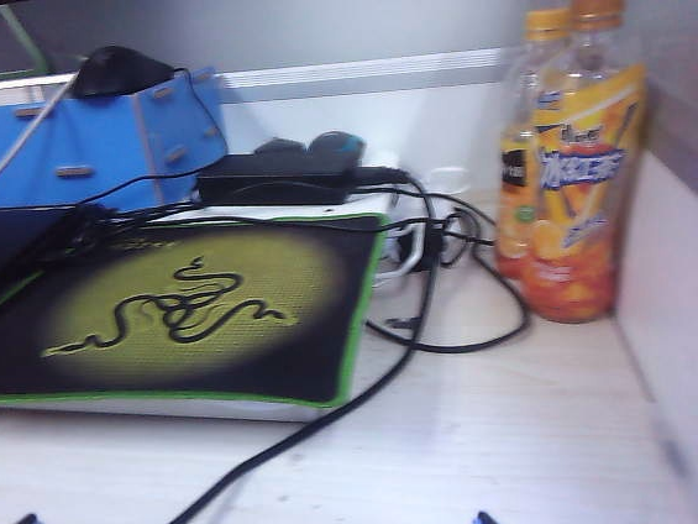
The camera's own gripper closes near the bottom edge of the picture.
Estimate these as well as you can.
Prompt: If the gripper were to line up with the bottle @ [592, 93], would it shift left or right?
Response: Right

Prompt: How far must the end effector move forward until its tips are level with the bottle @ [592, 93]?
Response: 11.9 inches

